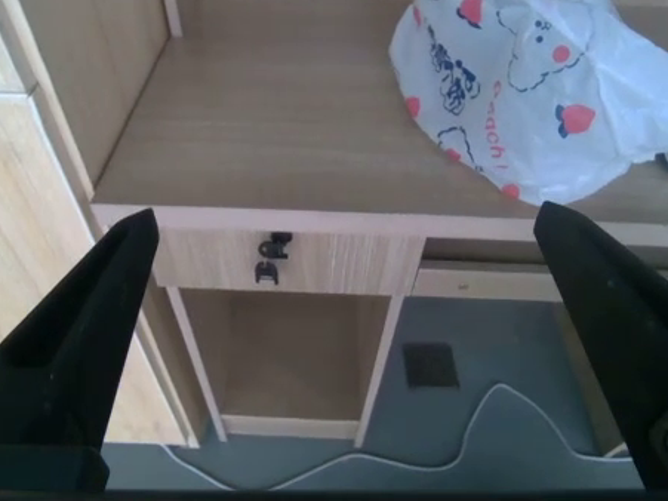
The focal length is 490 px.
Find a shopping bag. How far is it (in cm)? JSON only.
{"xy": [538, 71], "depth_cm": 36.6}
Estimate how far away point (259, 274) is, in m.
0.515
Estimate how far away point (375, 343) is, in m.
0.722
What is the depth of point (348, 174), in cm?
48.6
